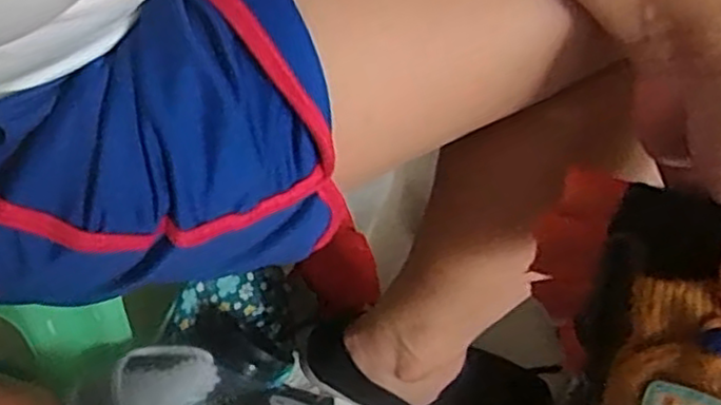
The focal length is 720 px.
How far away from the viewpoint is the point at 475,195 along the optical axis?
459mm

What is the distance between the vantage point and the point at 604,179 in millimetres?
355

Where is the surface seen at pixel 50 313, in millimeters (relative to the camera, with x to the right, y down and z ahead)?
(-211, 75, 461)

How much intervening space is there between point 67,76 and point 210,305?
1.196ft

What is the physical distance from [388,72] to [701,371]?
18.9cm

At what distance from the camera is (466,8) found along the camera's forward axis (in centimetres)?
33.6

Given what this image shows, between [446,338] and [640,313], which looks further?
[446,338]

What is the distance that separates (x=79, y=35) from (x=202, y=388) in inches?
13.85

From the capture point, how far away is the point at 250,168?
0.310 metres

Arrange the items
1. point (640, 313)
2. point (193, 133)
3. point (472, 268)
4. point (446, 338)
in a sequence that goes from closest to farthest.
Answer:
point (193, 133) < point (640, 313) < point (472, 268) < point (446, 338)

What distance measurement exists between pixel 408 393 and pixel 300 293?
0.156 metres

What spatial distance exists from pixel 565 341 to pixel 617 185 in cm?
7.8

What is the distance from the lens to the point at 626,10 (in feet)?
0.997

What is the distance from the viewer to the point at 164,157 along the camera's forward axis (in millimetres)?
292

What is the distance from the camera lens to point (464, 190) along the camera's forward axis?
0.467 m

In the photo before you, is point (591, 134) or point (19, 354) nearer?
point (591, 134)

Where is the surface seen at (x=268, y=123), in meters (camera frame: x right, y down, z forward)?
(-0.040, -0.032, 0.306)

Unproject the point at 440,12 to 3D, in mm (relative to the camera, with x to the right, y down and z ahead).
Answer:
(32, -81, 341)

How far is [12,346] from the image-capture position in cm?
63.0

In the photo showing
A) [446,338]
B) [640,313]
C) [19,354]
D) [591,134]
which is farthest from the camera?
[19,354]

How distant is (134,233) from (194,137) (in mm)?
48

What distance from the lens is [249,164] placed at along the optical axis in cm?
30.8

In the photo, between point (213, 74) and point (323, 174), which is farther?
point (323, 174)
